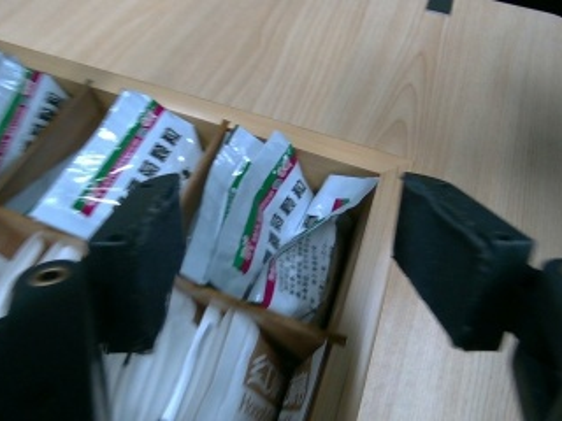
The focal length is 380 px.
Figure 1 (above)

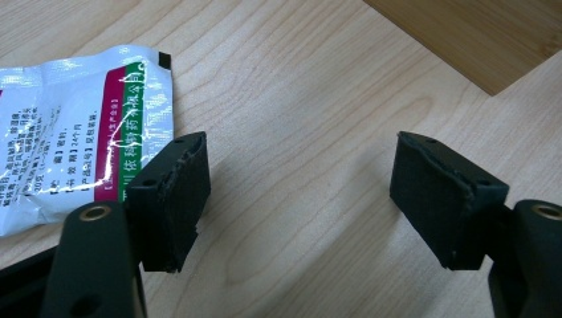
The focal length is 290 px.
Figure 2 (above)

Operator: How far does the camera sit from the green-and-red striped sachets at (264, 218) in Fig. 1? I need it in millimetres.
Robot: 149 millimetres or so.
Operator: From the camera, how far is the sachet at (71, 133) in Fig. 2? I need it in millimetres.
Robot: 96 millimetres from the camera.
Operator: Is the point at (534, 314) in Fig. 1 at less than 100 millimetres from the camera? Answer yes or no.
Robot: yes
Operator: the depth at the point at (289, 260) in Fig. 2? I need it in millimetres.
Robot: It's 97 millimetres away.
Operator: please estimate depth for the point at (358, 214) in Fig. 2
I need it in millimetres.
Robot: Estimated at 102 millimetres.
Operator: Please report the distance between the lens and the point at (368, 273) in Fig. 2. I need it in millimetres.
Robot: About 97 millimetres.
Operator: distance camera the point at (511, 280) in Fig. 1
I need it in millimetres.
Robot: Maybe 75 millimetres.
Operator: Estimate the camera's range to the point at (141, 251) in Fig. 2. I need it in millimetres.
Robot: Close to 67 millimetres.
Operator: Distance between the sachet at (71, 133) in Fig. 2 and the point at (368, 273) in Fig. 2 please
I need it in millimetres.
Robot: Approximately 110 millimetres.
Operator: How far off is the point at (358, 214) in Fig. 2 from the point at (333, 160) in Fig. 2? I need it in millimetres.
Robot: I get 21 millimetres.
